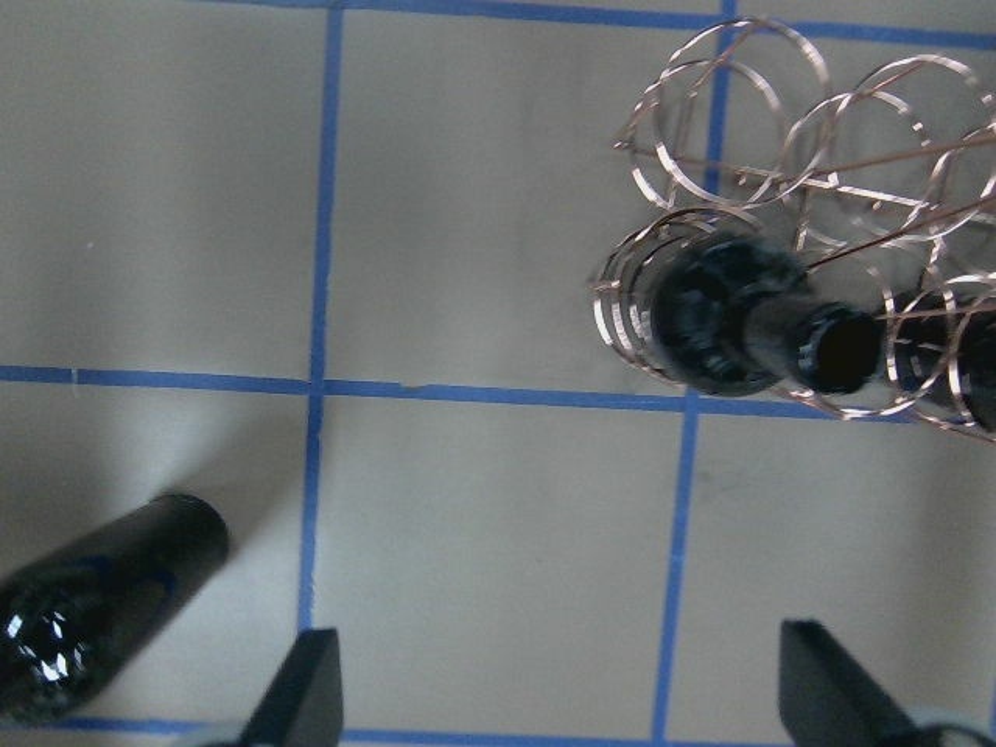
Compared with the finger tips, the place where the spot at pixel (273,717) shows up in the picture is lower.
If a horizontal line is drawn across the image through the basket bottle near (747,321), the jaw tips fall below it.
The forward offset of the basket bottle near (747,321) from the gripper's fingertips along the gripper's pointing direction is 105 millimetres.
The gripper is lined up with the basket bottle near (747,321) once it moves 76 millimetres right and 68 millimetres up.
